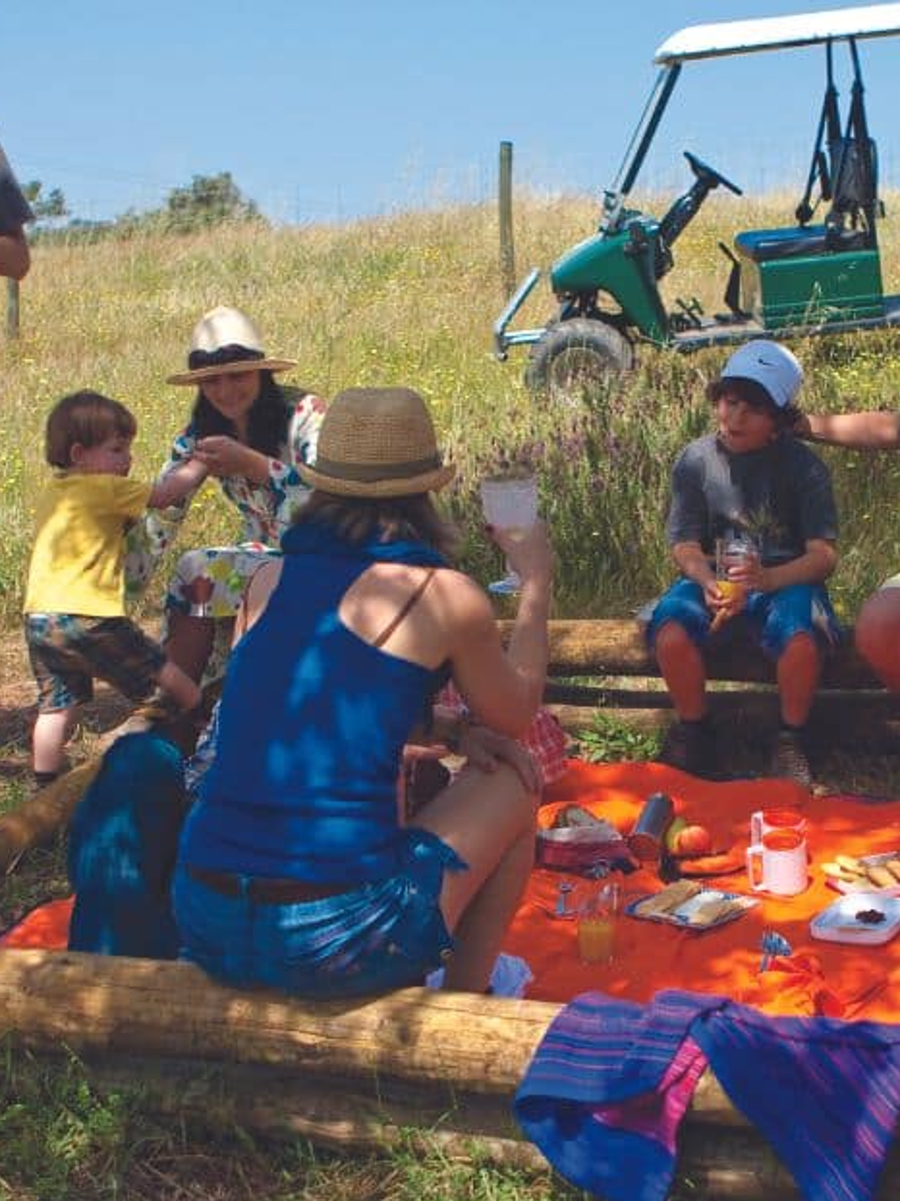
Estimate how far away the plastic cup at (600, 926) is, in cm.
424.2
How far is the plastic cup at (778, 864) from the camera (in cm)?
459.8
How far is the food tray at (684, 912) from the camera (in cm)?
445.7
